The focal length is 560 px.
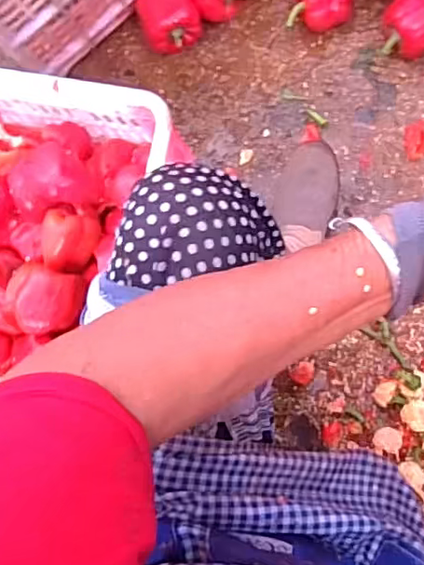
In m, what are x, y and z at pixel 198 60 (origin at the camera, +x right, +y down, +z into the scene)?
(-0.018, -0.347, 0.932)

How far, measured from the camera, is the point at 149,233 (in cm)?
38.6

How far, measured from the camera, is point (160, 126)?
1.973 ft

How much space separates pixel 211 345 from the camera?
286 mm

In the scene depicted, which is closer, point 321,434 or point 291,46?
point 321,434

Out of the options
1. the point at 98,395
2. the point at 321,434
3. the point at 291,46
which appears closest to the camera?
the point at 98,395

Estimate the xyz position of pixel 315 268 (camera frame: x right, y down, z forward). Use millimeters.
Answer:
(56, -6, 298)

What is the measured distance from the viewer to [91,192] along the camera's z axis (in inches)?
26.45

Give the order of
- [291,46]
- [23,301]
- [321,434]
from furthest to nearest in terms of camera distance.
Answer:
1. [291,46]
2. [321,434]
3. [23,301]

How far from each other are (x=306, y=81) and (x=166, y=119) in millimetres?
373

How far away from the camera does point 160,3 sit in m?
0.87

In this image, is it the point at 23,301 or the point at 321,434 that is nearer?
the point at 23,301

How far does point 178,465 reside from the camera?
39.8 centimetres

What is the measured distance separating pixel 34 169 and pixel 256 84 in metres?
0.41

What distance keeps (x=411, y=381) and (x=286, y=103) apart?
461mm

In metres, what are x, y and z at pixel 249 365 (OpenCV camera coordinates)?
(0.021, 0.045, 0.298)

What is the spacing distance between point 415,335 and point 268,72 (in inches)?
18.27

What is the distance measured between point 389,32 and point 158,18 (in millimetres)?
343

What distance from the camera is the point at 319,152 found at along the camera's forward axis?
30.33 inches

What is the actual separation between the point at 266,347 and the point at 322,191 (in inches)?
20.21

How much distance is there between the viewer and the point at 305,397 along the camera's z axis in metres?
0.81

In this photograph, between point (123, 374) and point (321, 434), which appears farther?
point (321, 434)

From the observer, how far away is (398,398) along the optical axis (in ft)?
2.51
